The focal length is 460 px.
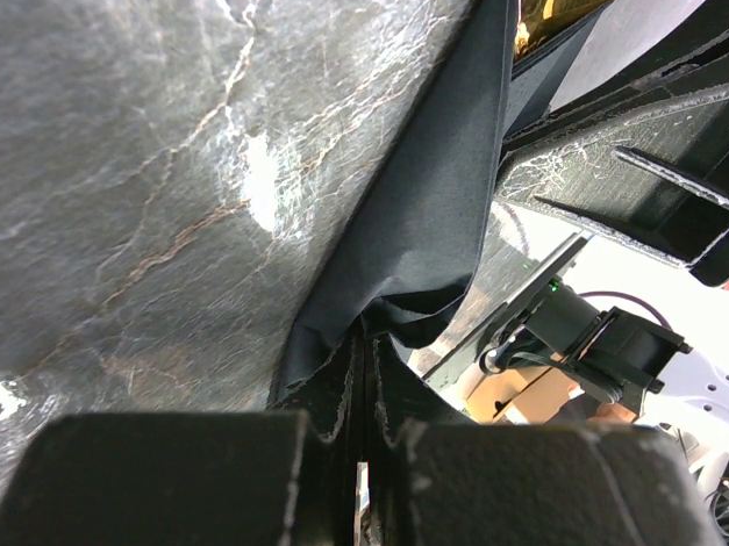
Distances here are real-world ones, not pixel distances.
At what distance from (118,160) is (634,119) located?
0.396 ft

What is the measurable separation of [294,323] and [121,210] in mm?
66

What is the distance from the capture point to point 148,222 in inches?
2.59

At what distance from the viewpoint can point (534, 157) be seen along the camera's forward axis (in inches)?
4.64

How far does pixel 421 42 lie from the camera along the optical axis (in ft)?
0.275

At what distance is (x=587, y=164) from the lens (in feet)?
0.409

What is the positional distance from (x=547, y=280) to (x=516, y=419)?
41.4 cm

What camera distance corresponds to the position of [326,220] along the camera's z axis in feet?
0.329

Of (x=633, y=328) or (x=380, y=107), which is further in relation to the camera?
(x=633, y=328)

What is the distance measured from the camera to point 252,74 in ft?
0.204

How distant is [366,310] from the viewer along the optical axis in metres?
0.128

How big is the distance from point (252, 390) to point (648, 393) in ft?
1.281

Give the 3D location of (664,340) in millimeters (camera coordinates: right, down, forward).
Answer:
(276, 63, 412)

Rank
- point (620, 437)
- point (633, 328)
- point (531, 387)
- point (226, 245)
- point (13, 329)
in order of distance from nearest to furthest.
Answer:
point (620, 437), point (13, 329), point (226, 245), point (633, 328), point (531, 387)

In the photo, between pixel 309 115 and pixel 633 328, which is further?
pixel 633 328

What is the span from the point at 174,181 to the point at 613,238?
13.0 centimetres

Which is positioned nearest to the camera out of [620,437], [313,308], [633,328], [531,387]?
[620,437]

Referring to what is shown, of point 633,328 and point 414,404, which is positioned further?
point 633,328

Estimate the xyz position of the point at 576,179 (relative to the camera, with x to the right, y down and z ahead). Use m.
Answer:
(0.060, -0.026, 0.128)

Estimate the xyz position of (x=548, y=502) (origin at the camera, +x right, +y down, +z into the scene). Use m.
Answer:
(0.012, 0.015, 0.030)

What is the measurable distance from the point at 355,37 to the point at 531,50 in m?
0.052

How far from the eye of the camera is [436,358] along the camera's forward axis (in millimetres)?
335

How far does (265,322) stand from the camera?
0.111 m
